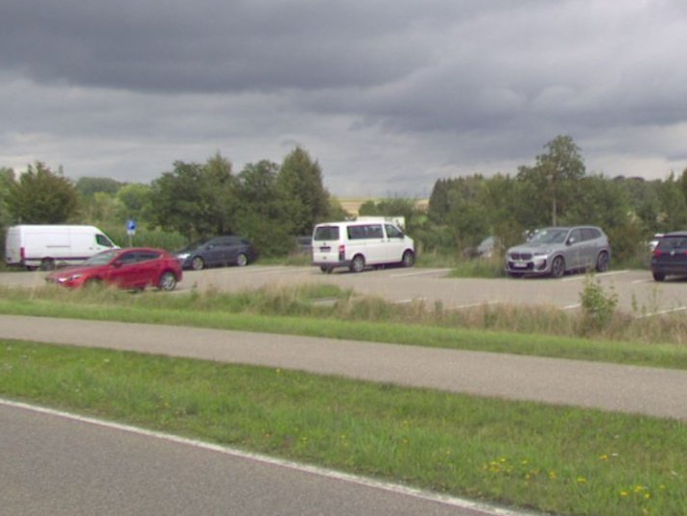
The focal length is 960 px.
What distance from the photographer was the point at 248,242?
4990 centimetres

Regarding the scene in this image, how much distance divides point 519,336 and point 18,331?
10.2 metres

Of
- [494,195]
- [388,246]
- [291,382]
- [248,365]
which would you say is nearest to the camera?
[291,382]

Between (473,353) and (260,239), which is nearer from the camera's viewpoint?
(473,353)

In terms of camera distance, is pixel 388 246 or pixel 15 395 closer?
pixel 15 395

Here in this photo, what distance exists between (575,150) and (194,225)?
21069 mm

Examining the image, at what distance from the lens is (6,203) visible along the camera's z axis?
64.1 metres

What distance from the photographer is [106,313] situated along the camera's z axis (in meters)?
21.9

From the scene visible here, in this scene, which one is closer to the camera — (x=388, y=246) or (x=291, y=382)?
(x=291, y=382)

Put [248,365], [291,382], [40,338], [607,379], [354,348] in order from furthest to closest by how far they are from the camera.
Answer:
1. [40,338]
2. [354,348]
3. [248,365]
4. [291,382]
5. [607,379]

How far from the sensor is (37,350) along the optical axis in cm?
1633

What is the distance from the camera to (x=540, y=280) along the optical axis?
3144 cm

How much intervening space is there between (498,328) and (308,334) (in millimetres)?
3421

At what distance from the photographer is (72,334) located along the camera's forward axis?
1851 centimetres

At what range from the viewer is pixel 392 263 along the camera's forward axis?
3918 cm

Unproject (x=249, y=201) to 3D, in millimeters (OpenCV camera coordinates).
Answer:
(-4814, -2957, 52041)

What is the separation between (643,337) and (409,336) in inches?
149

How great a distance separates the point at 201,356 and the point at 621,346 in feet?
20.5

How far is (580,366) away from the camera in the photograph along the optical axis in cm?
1204

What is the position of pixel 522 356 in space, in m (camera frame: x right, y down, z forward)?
(2.53, 1.34, 13.29)

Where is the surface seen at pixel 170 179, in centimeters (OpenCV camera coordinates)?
(-865, -390, 5021)

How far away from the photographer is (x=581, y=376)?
11253 mm

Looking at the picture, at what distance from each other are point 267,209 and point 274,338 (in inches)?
1365
